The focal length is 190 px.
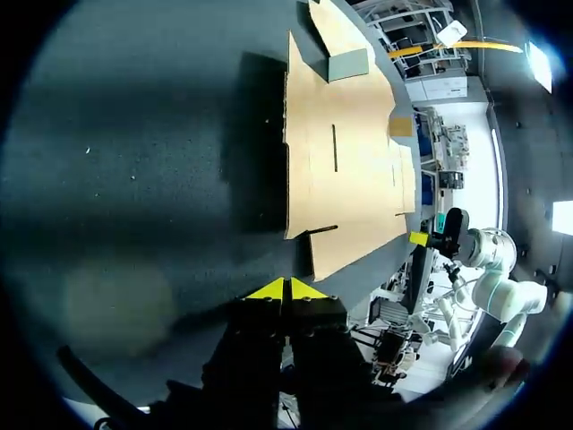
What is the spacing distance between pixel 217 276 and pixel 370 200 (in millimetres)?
187

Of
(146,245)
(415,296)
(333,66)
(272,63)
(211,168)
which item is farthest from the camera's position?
(415,296)

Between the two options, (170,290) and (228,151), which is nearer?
(170,290)

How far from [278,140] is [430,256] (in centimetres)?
176.2

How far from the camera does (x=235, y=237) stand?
9.8 centimetres

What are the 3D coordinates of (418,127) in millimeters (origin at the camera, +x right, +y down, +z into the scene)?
(3034, -1923, 3325)

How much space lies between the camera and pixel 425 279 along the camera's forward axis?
49.15 inches

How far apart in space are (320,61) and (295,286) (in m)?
0.201

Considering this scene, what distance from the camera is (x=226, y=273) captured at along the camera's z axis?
0.312 feet

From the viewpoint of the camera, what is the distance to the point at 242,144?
9.8 cm

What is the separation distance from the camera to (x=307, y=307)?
0.077 metres

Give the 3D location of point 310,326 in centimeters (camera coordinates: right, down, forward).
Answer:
(0.9, 4.8, 6.7)

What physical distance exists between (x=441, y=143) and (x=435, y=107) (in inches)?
35.53

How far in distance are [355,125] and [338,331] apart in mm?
198

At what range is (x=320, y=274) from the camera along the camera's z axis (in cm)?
13.7

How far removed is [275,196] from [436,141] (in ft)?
15.542

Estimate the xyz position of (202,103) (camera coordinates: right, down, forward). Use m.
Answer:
(-0.044, -0.056, 0.080)

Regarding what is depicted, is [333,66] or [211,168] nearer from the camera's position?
[211,168]

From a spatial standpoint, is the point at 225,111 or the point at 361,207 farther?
the point at 361,207

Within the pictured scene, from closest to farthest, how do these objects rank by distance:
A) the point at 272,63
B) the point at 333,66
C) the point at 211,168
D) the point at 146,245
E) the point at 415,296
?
1. the point at 146,245
2. the point at 211,168
3. the point at 272,63
4. the point at 333,66
5. the point at 415,296

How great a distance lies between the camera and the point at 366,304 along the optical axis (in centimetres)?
150.7

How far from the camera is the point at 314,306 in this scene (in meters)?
0.077

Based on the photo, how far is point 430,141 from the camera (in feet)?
10.386
